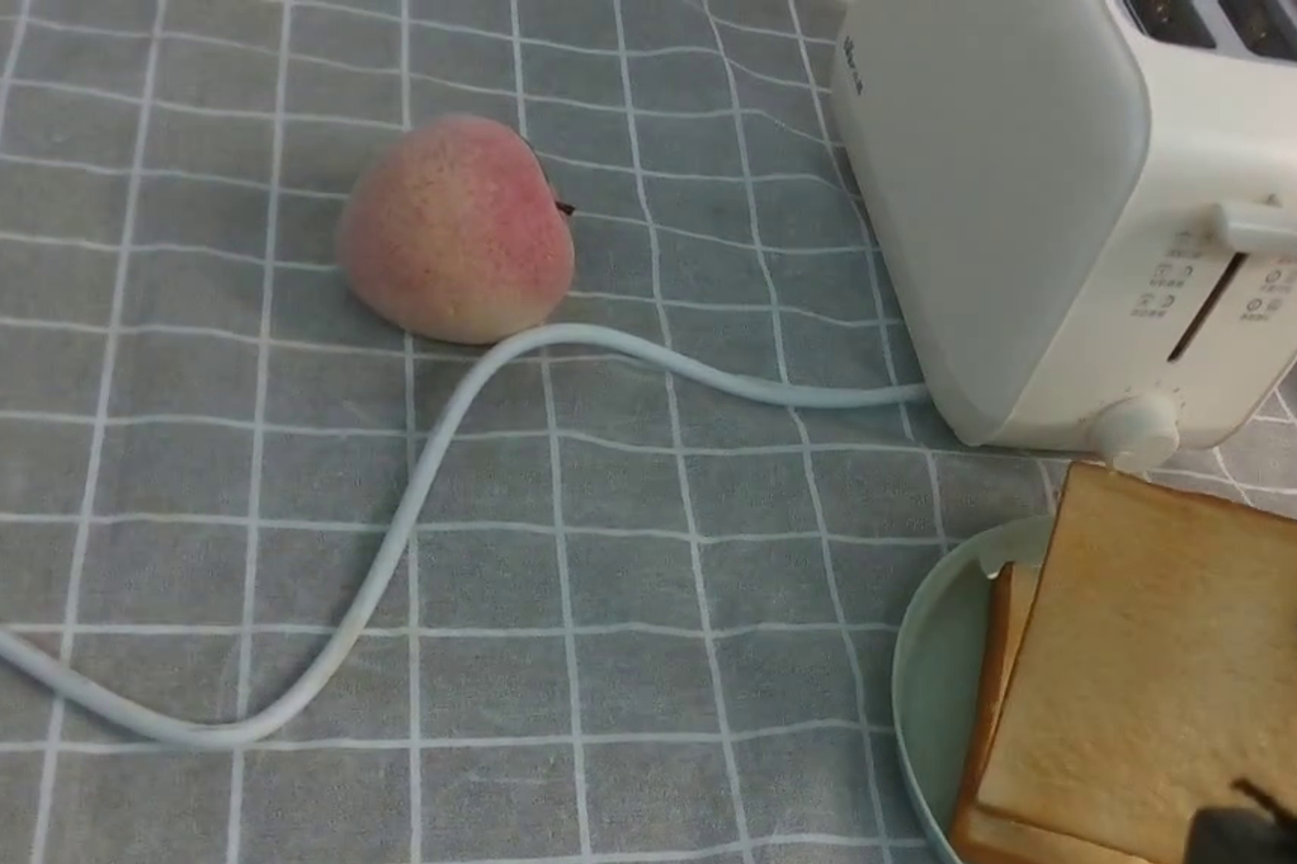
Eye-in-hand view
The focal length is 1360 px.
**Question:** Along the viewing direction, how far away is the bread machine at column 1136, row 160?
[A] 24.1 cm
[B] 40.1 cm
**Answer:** B

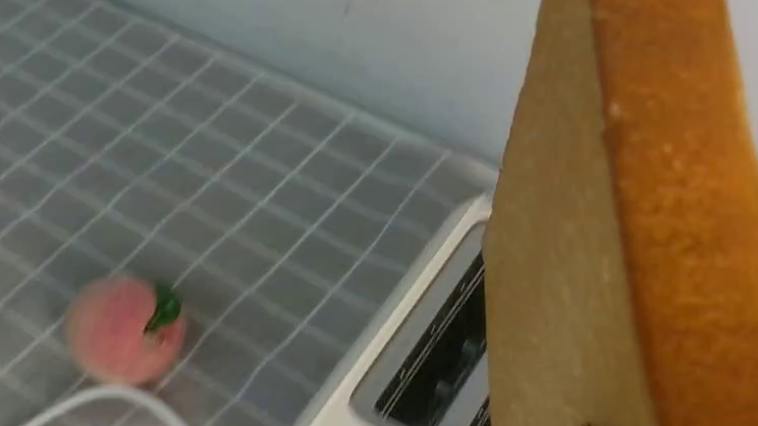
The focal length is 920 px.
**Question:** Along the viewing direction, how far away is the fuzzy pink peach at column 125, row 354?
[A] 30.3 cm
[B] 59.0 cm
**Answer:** B

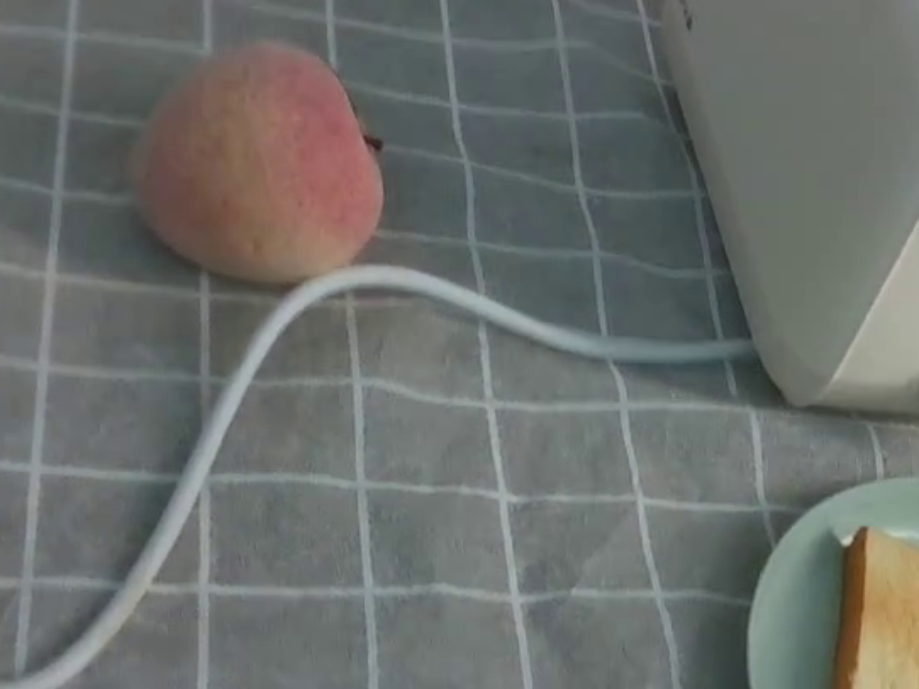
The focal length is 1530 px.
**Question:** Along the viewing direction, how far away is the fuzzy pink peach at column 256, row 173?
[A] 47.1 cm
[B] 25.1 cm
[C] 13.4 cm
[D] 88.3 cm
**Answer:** A

